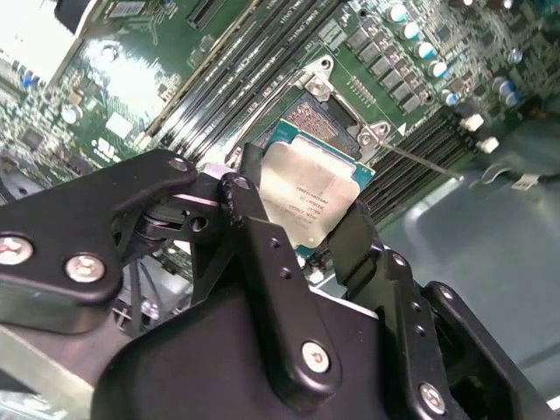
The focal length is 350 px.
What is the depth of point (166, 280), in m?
0.304
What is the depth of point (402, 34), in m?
0.195
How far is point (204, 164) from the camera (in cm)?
23.4
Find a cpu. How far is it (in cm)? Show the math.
Position in the image: (311, 189)
Opposite edges: (262, 167), (343, 216)
Apparent size = √((343 - 262)² + (216 - 167)²) = 95 px
Real size ≈ 4.0 cm
Distance = focal length × real size / apparent size = 350 × 4.0 / 95 = 14.7 cm
